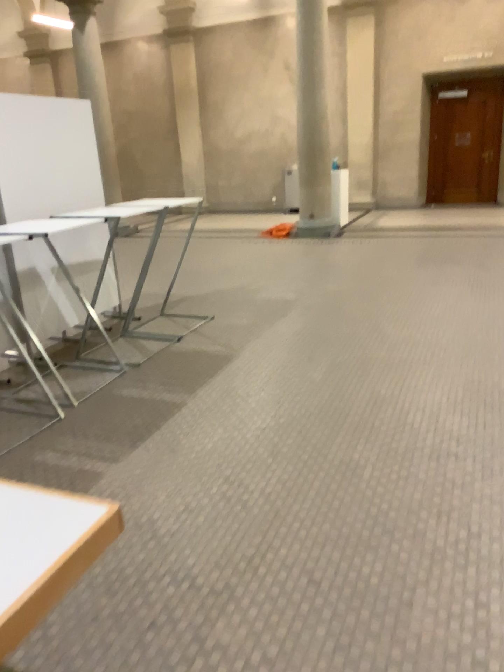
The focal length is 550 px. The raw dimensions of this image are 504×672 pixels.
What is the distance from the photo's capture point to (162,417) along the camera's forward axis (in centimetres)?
328

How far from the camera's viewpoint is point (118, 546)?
2.21 meters

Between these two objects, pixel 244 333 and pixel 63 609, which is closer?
pixel 63 609

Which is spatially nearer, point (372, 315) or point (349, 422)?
point (349, 422)

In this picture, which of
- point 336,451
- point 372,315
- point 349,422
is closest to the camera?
point 336,451

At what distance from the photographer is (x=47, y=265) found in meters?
4.29

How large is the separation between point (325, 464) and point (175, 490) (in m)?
0.73

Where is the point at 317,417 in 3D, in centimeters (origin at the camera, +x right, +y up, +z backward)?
(38, -51, -318)

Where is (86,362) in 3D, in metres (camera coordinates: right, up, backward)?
(-1.24, -0.25, -4.18)

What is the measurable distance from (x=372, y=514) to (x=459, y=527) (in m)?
0.34

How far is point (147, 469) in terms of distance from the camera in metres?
2.72

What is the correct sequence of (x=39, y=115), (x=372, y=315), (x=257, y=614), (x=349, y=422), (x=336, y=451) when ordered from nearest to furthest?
(x=257, y=614) → (x=336, y=451) → (x=349, y=422) → (x=39, y=115) → (x=372, y=315)

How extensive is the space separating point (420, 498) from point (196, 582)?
1.03 m

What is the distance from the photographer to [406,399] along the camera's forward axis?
3.34 meters

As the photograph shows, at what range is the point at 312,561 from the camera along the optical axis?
2074mm

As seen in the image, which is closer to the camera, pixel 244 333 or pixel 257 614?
pixel 257 614

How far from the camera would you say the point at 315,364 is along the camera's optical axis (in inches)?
155

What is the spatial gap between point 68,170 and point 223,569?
3.57 m

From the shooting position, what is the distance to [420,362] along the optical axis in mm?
3818

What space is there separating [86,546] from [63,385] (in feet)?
8.38

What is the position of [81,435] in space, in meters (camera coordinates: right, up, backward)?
(-0.95, -0.60, -3.09)

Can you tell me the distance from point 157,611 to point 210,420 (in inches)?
55.1

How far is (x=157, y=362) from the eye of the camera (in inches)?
163
